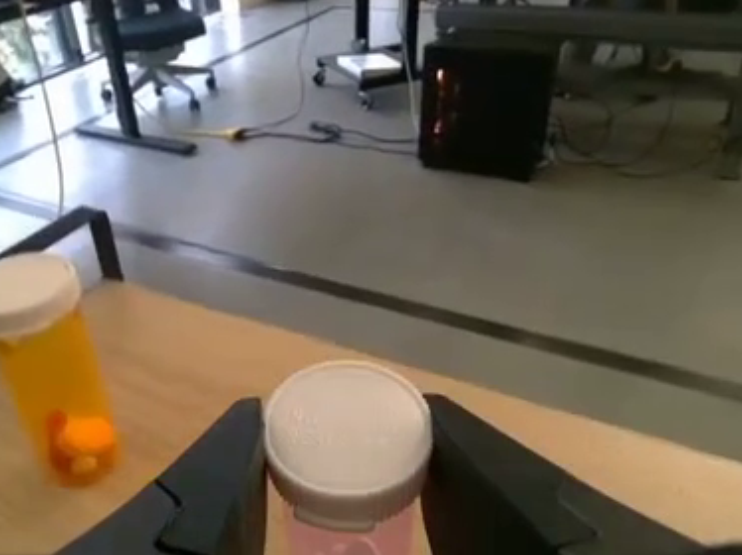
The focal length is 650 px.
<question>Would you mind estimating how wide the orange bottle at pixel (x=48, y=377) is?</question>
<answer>approx. 2.3 cm</answer>
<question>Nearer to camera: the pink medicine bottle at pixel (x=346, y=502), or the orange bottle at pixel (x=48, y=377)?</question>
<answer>the pink medicine bottle</answer>
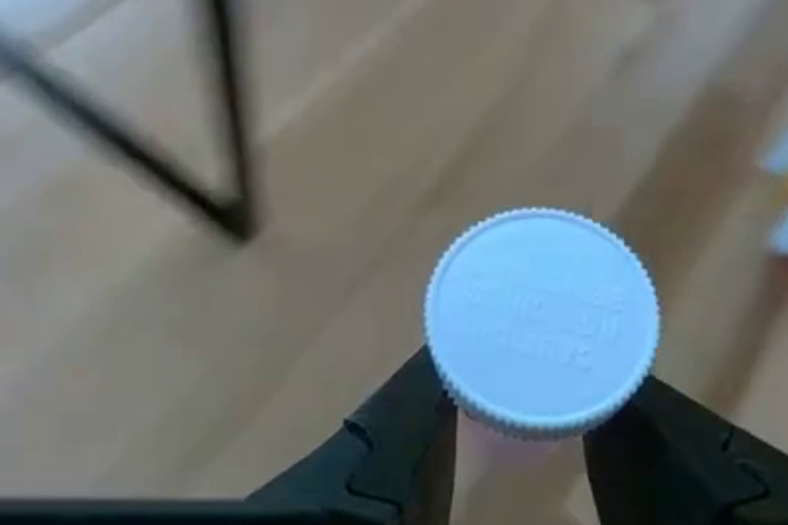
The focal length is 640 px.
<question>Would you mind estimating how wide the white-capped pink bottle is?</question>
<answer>approx. 2.7 cm</answer>
